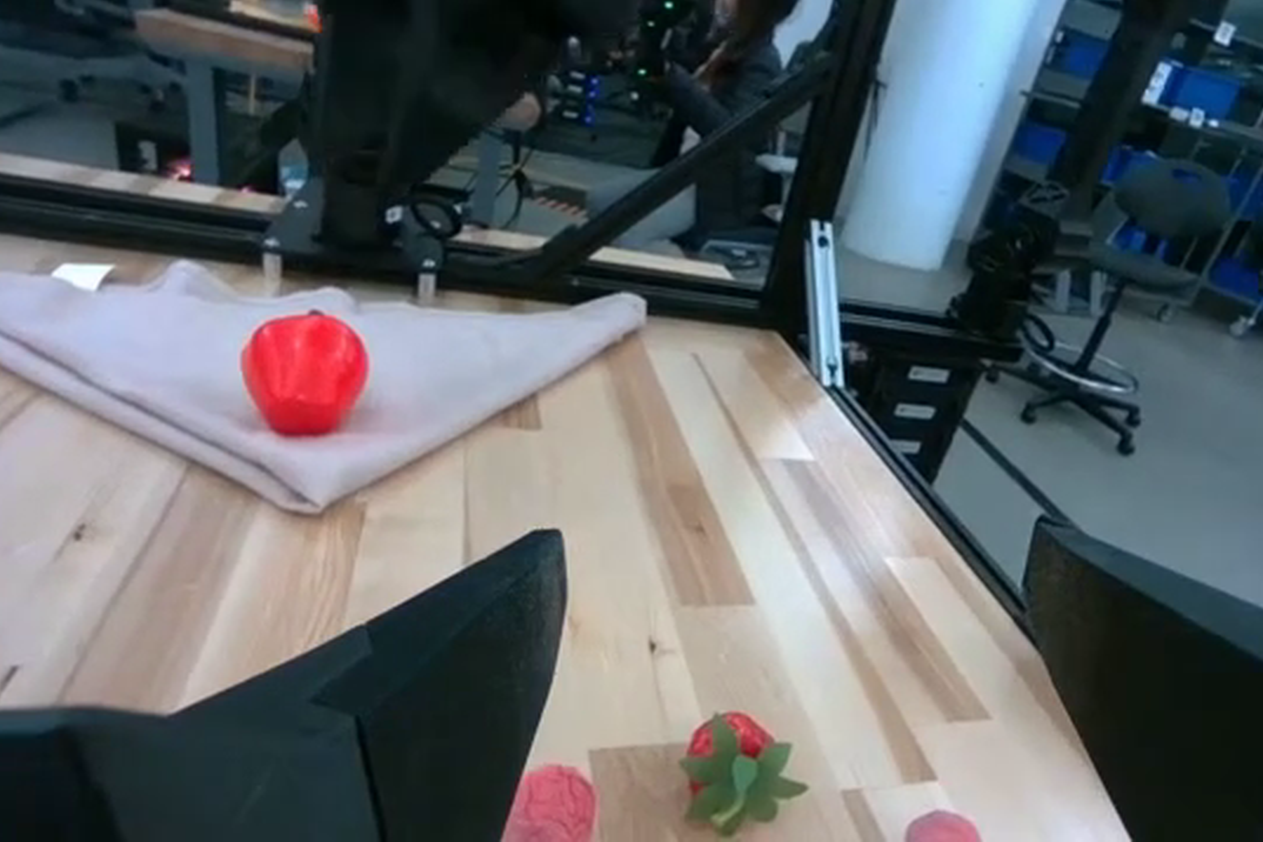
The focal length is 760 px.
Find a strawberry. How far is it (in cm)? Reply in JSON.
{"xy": [737, 758], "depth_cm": 24.9}
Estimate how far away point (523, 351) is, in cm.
52.4
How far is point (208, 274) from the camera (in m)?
0.497
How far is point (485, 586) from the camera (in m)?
0.085
